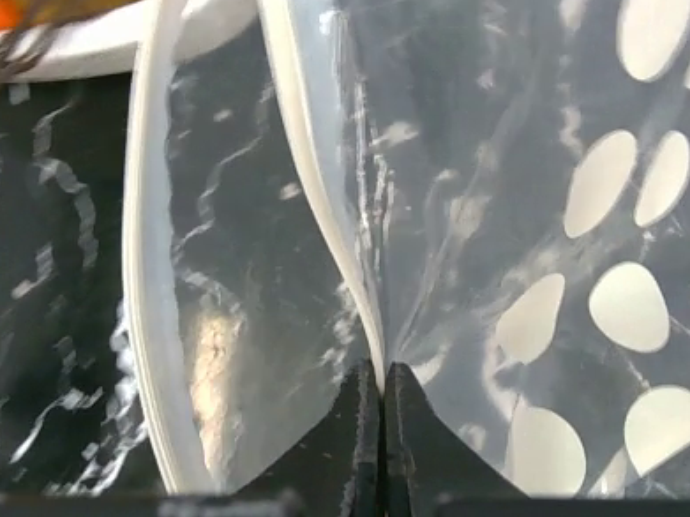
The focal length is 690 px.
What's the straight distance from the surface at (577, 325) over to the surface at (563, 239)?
40 mm
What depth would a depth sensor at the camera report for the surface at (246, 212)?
335 mm
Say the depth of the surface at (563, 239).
313 mm
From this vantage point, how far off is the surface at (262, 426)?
323 mm
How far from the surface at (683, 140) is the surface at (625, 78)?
39 mm
